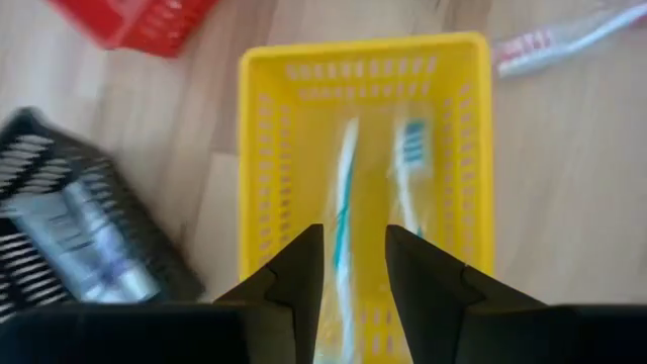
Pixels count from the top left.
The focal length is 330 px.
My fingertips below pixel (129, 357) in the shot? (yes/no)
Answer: No.
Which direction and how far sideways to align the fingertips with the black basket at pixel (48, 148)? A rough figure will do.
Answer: 18 cm to the left.
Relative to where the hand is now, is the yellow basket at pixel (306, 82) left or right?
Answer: Left.
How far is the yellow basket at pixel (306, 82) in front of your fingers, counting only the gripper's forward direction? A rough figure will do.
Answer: 9 cm.
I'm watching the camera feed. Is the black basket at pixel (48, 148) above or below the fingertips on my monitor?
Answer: Above.
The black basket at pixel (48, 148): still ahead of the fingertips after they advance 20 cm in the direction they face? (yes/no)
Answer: No.
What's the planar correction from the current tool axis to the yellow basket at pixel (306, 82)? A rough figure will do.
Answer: 2 cm to the left and 5 cm up.
